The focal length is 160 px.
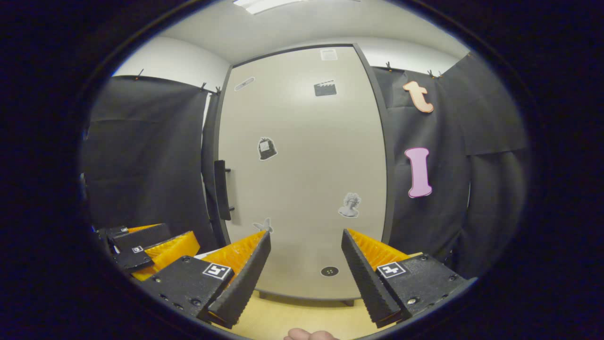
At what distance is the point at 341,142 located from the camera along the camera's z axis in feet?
0.864

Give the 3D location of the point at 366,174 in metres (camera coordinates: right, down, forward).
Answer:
(0.113, 0.002, 0.252)

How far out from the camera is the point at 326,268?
0.930 ft

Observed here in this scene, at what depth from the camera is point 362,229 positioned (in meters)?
0.258

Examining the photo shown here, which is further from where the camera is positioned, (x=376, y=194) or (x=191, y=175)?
(x=191, y=175)

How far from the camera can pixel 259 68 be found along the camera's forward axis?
0.312 meters

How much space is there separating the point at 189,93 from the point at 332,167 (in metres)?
1.338

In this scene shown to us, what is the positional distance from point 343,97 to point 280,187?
9.59 inches

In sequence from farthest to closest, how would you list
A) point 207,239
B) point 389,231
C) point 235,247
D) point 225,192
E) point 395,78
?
point 207,239 → point 395,78 → point 225,192 → point 389,231 → point 235,247

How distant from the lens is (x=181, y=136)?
79.0 cm

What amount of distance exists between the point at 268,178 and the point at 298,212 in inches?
3.91

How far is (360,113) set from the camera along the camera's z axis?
250mm

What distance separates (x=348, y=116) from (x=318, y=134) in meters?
0.070

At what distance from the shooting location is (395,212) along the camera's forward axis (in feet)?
2.648

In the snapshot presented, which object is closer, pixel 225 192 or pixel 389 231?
pixel 389 231

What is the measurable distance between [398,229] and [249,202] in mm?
973

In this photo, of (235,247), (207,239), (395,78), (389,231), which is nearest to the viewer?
(235,247)

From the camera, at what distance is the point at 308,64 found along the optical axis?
0.276 metres

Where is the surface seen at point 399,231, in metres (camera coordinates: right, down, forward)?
(0.658, 0.444, 0.811)

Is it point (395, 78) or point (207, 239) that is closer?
point (395, 78)

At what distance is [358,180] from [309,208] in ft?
0.358

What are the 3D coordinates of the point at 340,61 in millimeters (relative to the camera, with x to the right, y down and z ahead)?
(89, -302, 255)

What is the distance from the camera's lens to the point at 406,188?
0.760 meters
